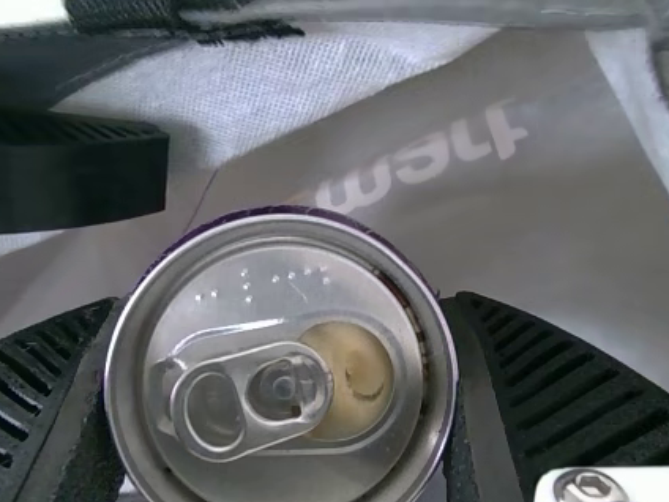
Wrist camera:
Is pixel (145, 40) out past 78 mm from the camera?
Yes.
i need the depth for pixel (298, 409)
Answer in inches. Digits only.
3.7
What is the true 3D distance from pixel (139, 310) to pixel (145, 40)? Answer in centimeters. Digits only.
8.0
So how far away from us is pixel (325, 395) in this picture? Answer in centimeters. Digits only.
9.3
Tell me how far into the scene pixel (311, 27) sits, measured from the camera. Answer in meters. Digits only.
0.147
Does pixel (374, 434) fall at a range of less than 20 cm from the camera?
Yes.
